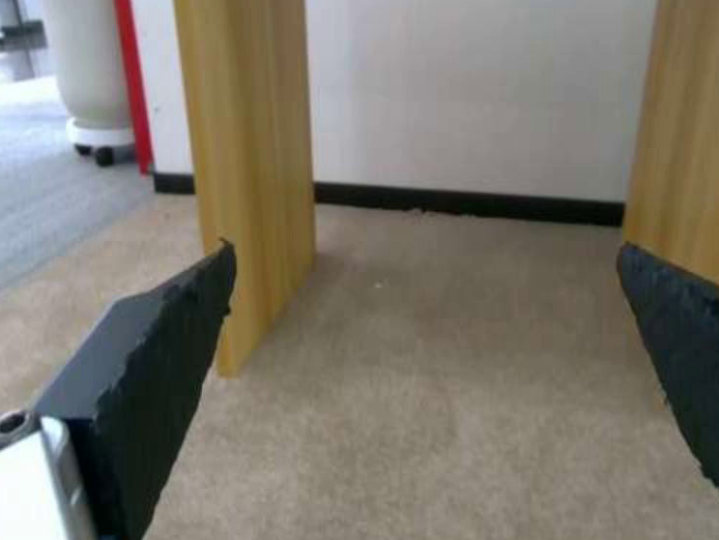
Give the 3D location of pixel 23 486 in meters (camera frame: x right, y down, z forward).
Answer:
(-0.042, 0.020, 0.061)

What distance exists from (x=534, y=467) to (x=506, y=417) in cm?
8.1

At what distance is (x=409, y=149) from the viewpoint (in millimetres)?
1384

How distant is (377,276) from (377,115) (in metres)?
0.508

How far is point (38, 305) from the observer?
94.9cm

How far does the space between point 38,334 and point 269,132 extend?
49.5cm

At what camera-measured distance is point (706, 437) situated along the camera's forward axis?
8.7 cm

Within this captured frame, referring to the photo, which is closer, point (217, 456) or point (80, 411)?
point (80, 411)

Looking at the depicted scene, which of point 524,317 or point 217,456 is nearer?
point 217,456

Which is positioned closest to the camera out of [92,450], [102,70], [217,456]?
[92,450]

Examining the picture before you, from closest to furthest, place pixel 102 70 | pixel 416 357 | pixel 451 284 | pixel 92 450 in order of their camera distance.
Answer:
1. pixel 92 450
2. pixel 416 357
3. pixel 451 284
4. pixel 102 70

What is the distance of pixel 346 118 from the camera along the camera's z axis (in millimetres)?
1386

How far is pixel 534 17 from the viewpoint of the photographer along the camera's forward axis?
3.828 ft

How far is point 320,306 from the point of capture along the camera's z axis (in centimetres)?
91.0

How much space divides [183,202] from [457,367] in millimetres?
970

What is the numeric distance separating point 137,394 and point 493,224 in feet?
4.033

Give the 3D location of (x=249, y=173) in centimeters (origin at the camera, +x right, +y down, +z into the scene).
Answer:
(-17.4, -11.6, 76.3)

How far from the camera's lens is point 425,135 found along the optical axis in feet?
4.471

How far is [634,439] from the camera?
2.000ft

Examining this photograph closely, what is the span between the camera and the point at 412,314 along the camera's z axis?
88.0cm

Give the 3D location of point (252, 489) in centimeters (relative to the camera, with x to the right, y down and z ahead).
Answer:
(-12.7, 19.7, 57.2)

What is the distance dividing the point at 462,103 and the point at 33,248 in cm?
112.8
